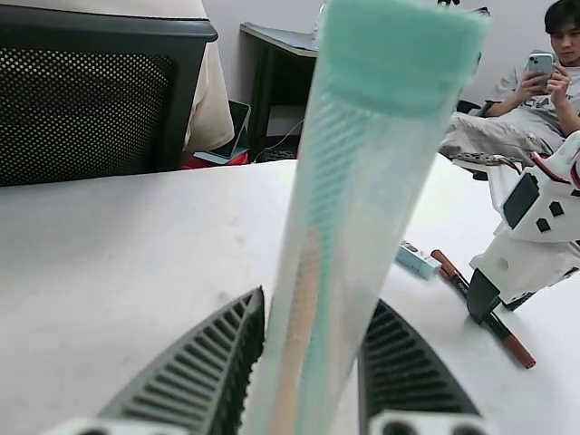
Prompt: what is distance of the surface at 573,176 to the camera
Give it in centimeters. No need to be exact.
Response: about 28 cm

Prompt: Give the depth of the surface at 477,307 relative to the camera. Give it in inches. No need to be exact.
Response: about 14 in

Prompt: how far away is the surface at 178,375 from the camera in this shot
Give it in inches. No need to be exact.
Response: about 4 in

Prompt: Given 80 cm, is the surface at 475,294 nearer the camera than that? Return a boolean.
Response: true

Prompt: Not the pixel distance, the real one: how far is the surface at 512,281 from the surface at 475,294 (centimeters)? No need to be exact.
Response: about 4 cm

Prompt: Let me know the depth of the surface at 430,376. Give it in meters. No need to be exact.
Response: about 0.09 m

